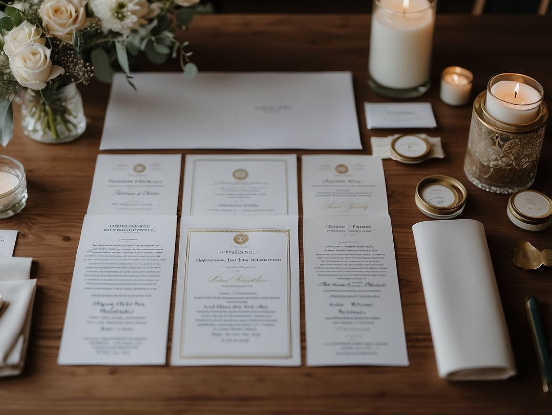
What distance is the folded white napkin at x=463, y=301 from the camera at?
It's about 89.7 cm away.
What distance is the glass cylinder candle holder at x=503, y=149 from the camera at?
It's about 97.2 cm away.
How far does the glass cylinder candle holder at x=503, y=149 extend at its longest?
I make the glass cylinder candle holder at x=503, y=149 about 12.5 cm.
